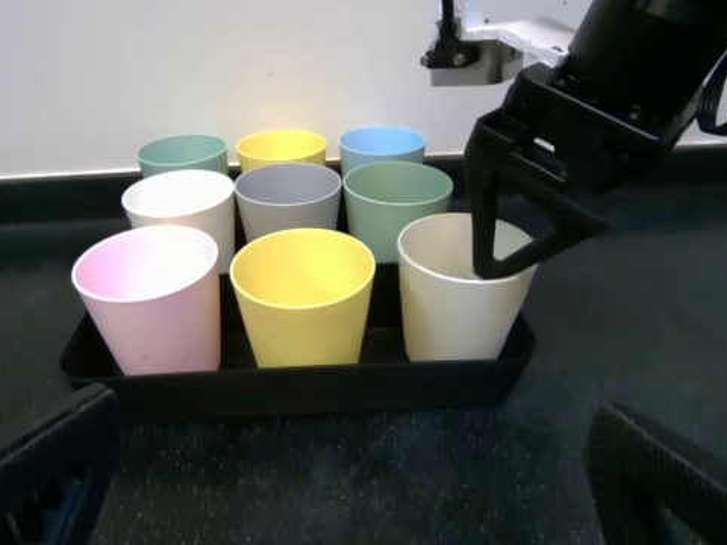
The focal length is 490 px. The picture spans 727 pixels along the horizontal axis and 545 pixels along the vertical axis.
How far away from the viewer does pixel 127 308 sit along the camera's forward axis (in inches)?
9.04

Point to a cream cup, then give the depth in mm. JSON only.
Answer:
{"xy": [453, 309], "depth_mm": 256}

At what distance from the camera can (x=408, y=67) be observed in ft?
1.46

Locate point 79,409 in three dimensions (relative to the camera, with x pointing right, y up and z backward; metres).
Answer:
(-0.049, -0.024, -0.081)

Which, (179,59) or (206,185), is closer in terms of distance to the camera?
(206,185)

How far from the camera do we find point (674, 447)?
8.2cm

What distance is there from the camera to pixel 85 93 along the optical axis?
407 mm

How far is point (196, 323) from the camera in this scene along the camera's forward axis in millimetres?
259

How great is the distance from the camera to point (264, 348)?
0.860 ft

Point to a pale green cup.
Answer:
(394, 197)

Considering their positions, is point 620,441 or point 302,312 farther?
point 302,312

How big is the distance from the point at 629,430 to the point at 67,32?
0.47 meters

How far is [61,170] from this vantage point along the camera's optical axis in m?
0.44

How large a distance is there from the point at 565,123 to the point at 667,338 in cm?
21.7

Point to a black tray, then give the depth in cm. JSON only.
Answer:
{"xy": [306, 397], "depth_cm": 27.5}

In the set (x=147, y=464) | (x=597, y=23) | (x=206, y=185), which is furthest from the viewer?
(x=206, y=185)

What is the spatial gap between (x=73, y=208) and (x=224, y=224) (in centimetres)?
21.2

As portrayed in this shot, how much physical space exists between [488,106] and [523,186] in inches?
11.83

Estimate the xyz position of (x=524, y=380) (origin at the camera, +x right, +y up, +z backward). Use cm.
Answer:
(9.9, -6.7, -31.1)

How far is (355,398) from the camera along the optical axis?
0.28 metres
